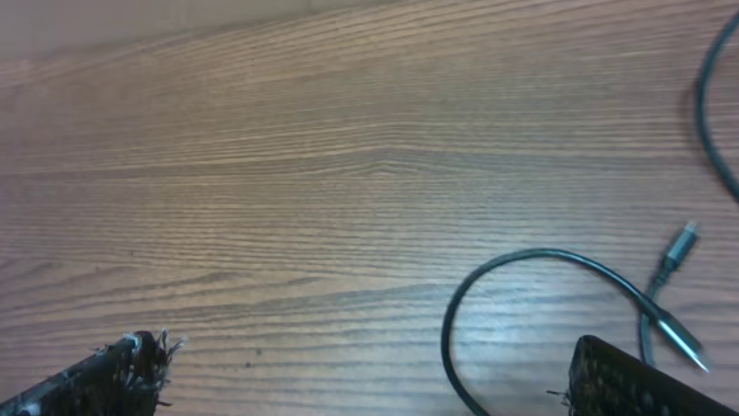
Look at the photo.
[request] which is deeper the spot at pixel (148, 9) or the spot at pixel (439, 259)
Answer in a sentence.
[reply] The spot at pixel (148, 9), it's more distant.
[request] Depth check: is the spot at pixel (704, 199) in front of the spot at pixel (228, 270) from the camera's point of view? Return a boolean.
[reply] true
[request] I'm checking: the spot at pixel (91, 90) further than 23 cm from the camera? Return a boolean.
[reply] true
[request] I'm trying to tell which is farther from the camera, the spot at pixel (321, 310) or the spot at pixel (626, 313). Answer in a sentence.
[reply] The spot at pixel (321, 310) lies farther out.
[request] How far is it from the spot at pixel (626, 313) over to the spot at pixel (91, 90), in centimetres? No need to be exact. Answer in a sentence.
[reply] It's about 54 cm.
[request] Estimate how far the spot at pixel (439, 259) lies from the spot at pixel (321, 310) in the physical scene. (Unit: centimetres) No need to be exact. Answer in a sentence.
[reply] It's about 9 cm.
